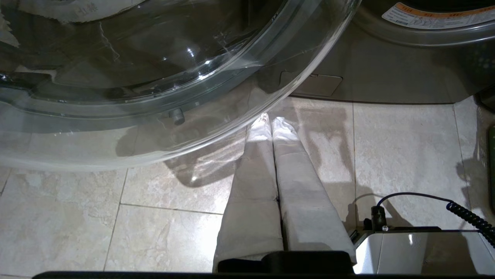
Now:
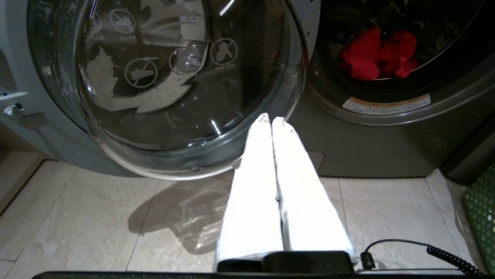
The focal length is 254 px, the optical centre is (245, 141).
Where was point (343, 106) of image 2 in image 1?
[383, 16]
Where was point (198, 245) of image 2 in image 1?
[193, 178]
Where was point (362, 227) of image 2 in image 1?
[371, 160]
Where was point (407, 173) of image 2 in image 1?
[435, 99]
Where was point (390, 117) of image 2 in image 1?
[443, 33]
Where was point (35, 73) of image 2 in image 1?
out of view
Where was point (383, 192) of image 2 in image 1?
[401, 120]
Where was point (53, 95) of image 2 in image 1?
out of view
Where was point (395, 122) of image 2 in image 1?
[448, 42]
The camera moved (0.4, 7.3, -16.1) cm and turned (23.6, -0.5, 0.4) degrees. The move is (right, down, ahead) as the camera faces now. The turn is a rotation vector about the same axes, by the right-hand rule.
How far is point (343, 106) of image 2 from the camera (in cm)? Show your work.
Same point in image 1: (383, 16)
Lens distortion: small
Corrected for the turn = (383, 16) rotated by (-23.6, 0.5, -0.4) degrees = (371, 128)
Disparity in x = 371 - 343 = 28 px
Pixels from centre = 371 - 245 = 126 px
Depth = (focal length * move right - pixels from centre * move ahead) / disparity = (254 * 0.4 - 126 * (-16.1)) / 28 = (101.6 - (-2028.6)) / 28 = 2130.2 / 28 = 76.1 cm
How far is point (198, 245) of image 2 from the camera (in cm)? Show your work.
Same point in image 1: (193, 178)
Lens distortion: small
Corrected for the turn = (193, 178) rotated by (-23.6, 0.5, -0.4) degrees = (188, 299)
Disparity in y = 299 - 245 = 54 px
Pixels from centre = 299 - 141 = 158 px
Depth = (focal length * move down - pixels from centre * move ahead) / disparity = (254 * 7.3 - 158 * (-16.1)) / 54 = (1854.2 - (-2543.8)) / 54 = 4398 / 54 = 81.4 cm
